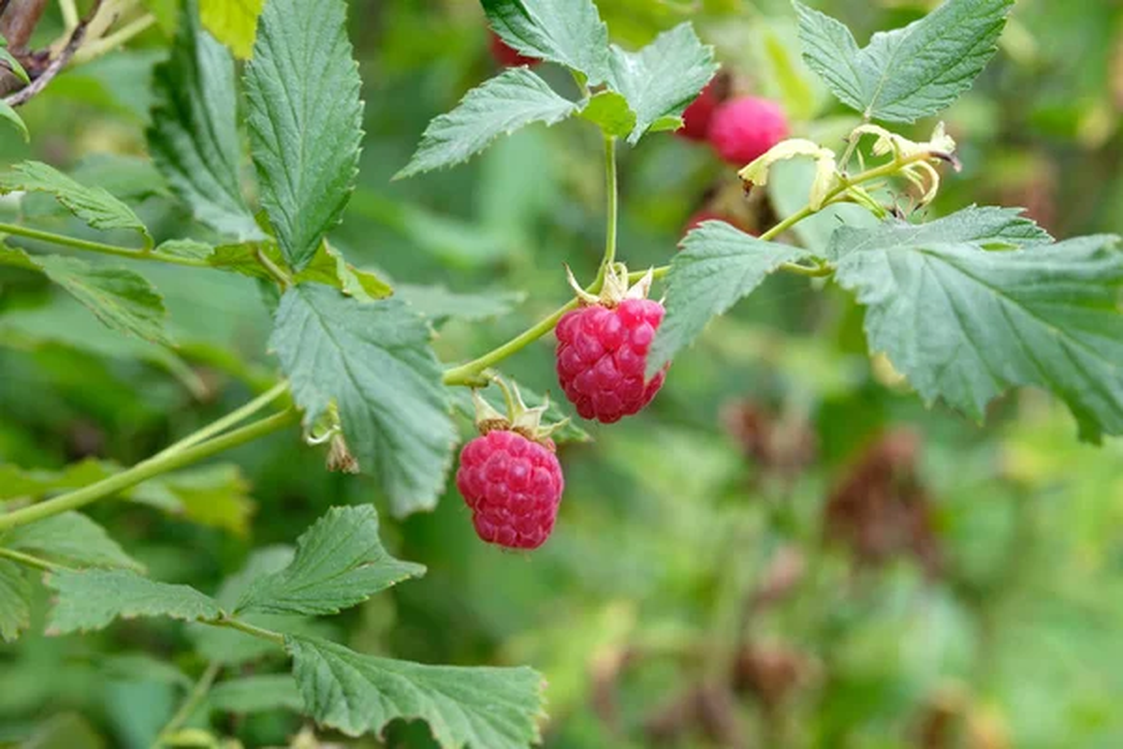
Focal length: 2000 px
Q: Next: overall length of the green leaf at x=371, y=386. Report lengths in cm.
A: It's 3.7cm long.
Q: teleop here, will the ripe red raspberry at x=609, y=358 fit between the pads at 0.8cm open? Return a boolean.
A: False
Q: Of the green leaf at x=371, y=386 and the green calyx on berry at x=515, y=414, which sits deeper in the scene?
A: The green calyx on berry lies farther out.
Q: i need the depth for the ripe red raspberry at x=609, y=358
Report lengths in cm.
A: 33.5cm or so.
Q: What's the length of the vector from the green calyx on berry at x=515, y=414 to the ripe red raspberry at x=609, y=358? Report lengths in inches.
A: Somewhere around 1.3in.
